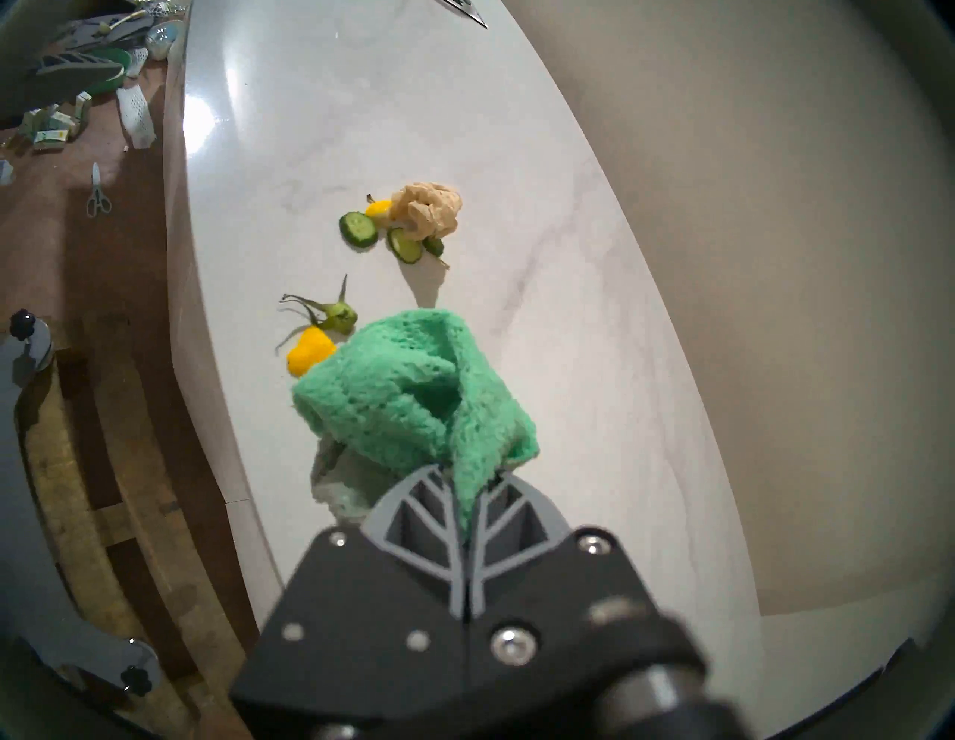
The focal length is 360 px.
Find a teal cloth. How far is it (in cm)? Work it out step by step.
Location: (414, 383)
Edges: (346, 341), (501, 471)
Size in the image = sqrt((501 - 346)^2 + (471 - 341)^2) = 202 px
Actual size ≈ 6.1 cm
Depth = focal length * actual size / size in the image = 360 * 6.1 / 202 = 10.9 cm
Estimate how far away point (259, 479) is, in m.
0.16
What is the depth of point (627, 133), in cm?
87.6
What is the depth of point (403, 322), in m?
0.11
